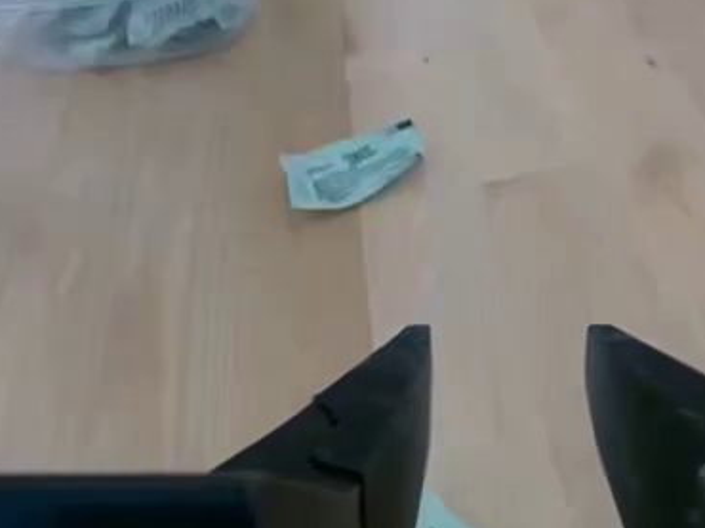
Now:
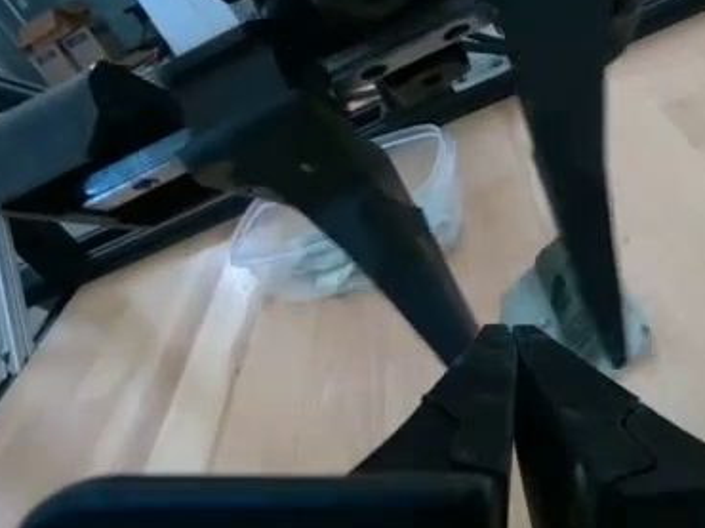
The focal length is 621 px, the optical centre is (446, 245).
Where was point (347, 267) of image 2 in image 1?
[110, 38]
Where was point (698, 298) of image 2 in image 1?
[477, 132]
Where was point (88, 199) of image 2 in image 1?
moved
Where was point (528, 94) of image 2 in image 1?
moved
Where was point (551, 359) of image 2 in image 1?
on the gripper
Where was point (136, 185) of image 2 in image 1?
moved
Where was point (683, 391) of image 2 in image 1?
[438, 220]
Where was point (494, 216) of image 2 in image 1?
[295, 11]
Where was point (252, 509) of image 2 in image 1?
on the gripper
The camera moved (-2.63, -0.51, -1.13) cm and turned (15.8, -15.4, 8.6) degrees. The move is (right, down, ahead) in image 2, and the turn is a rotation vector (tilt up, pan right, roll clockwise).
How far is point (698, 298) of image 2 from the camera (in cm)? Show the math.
In image 1: (477, 132)
Lens distortion: small
With the camera's turn undone = (477, 132) rotated by (-15.8, 15.4, -8.6) degrees = (645, 287)
Shift in x = 645 - 698 = -53 px
Pixels from centre = 645 - 446 = 199 px
Depth = (focal length * move right - pixels from centre * move ahead) / shift = (621 * (-2.63) - 199 * (-1.13)) / (-53) = (-1633.23 - (-224.87)) / (-53) = -1408.36 / (-53) = 26.6 cm
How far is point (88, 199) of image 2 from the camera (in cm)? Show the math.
In image 1: it moved, so can't triangulate
Estimated depth ≈ 13.1 cm
